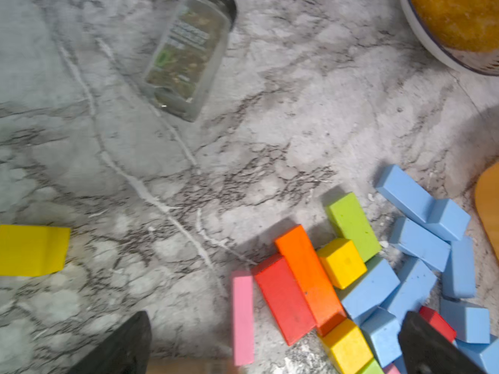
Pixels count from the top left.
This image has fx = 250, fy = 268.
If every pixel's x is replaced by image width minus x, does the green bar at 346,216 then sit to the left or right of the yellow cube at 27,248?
left
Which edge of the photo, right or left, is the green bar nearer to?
right
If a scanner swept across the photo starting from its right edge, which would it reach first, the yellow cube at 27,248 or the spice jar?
the spice jar
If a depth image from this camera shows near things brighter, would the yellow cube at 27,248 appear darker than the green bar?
no
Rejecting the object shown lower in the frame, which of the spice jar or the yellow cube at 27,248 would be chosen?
the spice jar
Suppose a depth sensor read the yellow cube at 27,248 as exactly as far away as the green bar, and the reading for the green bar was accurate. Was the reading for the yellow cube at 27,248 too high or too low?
too high
